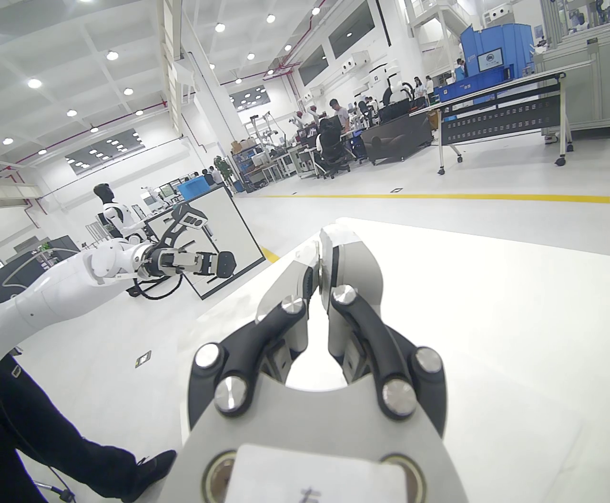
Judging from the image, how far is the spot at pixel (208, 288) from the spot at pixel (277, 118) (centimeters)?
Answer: Roughly 569 centimeters.
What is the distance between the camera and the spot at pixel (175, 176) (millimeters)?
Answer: Roughly 6006 millimeters from the viewpoint.
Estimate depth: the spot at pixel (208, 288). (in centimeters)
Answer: About 235 centimeters.
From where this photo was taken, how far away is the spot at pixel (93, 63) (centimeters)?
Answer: Close to 337 centimeters.
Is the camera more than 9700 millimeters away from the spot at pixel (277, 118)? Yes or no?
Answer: No.
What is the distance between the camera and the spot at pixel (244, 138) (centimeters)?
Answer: 498 centimeters.
